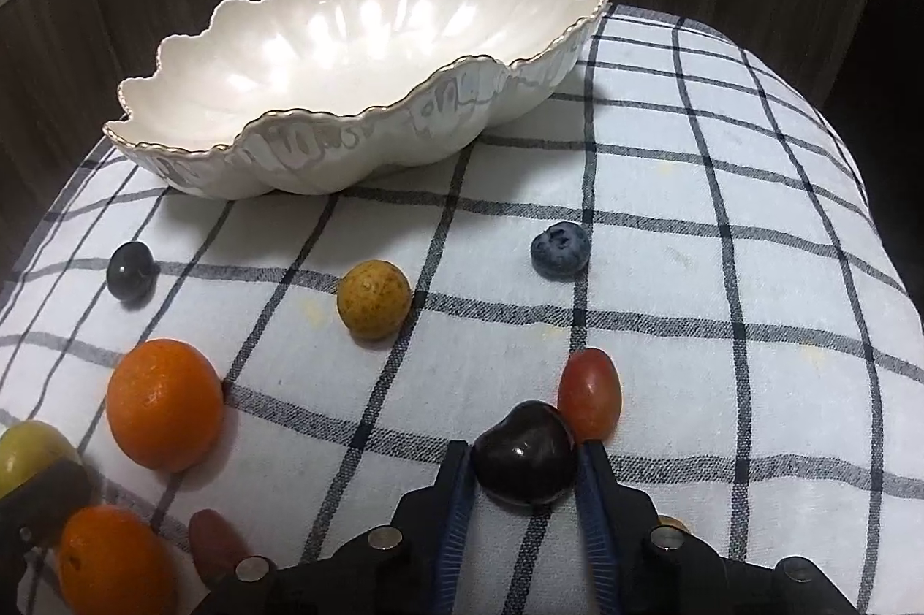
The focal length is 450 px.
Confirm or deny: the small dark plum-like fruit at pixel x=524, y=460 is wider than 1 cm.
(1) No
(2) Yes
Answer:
2
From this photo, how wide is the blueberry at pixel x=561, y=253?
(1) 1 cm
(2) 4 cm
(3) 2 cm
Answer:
3
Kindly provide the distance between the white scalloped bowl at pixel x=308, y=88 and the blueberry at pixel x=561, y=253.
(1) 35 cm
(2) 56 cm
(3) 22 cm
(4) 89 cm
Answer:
3
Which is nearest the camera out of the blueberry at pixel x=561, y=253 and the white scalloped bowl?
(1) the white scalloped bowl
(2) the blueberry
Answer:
2
